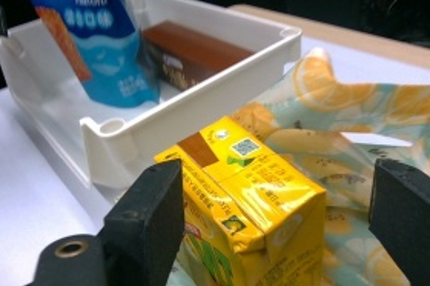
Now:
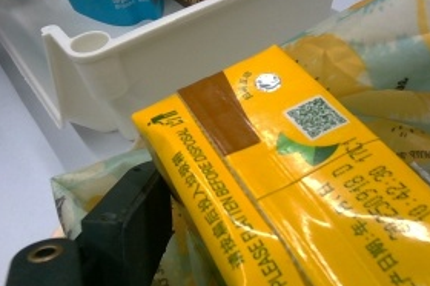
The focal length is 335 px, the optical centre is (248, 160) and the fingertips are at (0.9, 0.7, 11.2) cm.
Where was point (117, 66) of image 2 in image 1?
[130, 140]
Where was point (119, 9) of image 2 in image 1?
[125, 97]
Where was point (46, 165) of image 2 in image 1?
[77, 218]
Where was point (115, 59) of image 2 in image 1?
[129, 135]
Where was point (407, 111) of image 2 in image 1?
[319, 147]
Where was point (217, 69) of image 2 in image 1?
[196, 131]
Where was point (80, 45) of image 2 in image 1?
[106, 128]
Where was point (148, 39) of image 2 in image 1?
[150, 119]
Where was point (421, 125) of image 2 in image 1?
[331, 156]
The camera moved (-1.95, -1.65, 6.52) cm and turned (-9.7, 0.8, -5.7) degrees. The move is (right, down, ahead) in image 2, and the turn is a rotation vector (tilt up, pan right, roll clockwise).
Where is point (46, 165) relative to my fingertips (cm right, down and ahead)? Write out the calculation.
In image 1: (77, 218)
Lens distortion: small
Without the rotation = (77, 218) rotated by (9.7, -0.8, 5.7) degrees = (71, 144)
Shift in x = 71 - 46 = 25 px
Pixels from centre = 71 - 248 = -177 px
Depth = (focal length × move right - pixels from centre × move ahead) / shift = (335 × (-1.95) - (-177) × 6.52) / 25 = (-653.25 - (-1154.04)) / 25 = 500.79 / 25 = 20.0 cm
Right of the camera = (x - centre x) × depth / focal length = (46 - 248) × 20.0 / 335 = -12.1 cm
Down from the camera = (y - centre y) × depth / focal length = (165 - 160) × 20.0 / 335 = 0.3 cm
From the fingertips = (right, down, depth) - fingertips = (-12.1, 0.3, 20.0) - (0.9, 0.7, 11.2) = (-13.0, -0.4, 8.8) cm
Is that point where the fingertips would close? no
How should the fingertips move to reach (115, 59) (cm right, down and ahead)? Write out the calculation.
In image 1: (129, 135)
Lens distortion: small, but there's too little parallax to triangulate reliably
Estimated depth ≈ 14.3 cm
Right of the camera = (x - centre x) × depth / focal length = (115 - 248) × 14.3 / 335 = -5.7 cm
Down from the camera = (y - centre y) × depth / focal length = (59 - 160) × 14.3 / 335 = -4.3 cm
From the fingertips = (right, down, depth) - fingertips = (-5.7, -4.3, 14.3) - (0.9, 0.7, 11.2) = (-6.6, -5.0, 3.1) cm
Is that point where the fingertips would close? no
